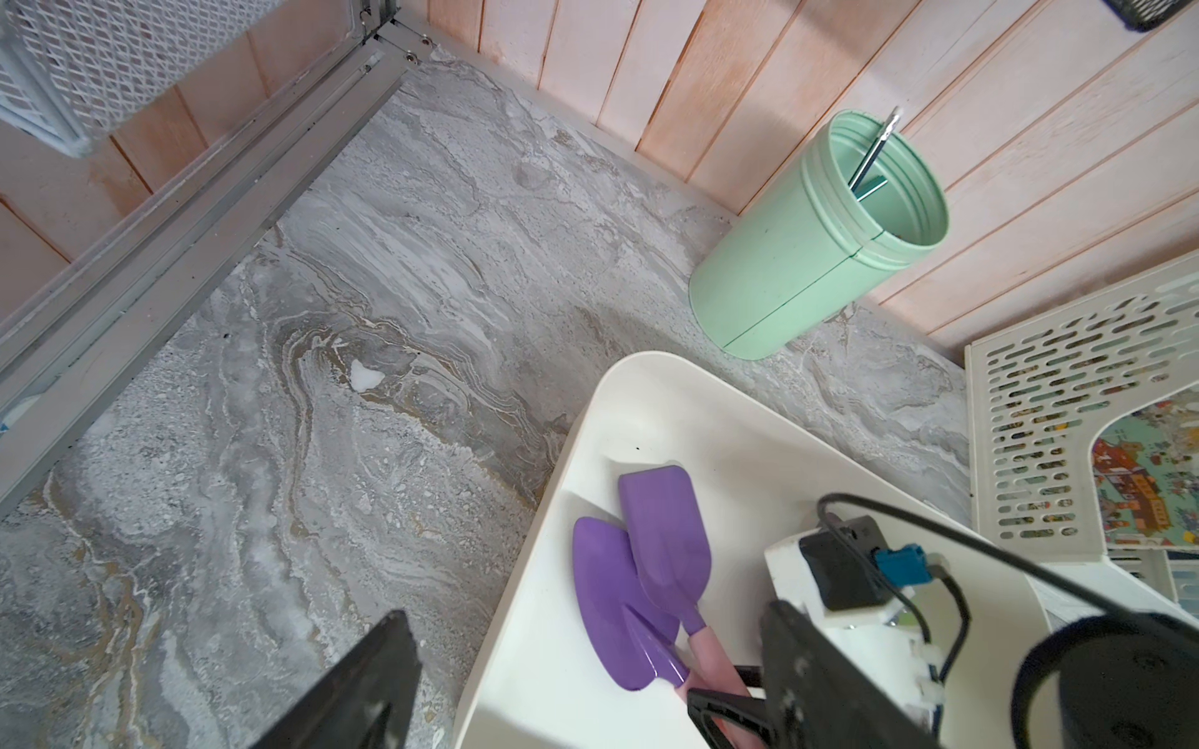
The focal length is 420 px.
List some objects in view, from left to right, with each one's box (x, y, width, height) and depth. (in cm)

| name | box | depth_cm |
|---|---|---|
| white plastic tray | [453, 352, 597, 397] | 24.2 |
| purple shovel | [573, 517, 129, 183] | 25.3 |
| purple shovel | [618, 466, 143, 283] | 27.8 |
| mint green canister | [689, 110, 260, 250] | 27.1 |

